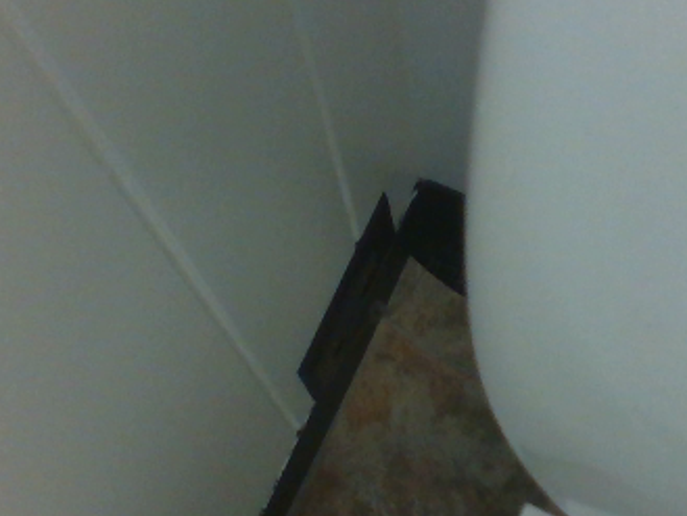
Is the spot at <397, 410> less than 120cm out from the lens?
Yes
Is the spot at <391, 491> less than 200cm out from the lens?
Yes
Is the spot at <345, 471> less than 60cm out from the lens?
No
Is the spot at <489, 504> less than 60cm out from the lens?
No
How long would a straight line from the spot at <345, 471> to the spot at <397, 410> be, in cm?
Approximately 5cm
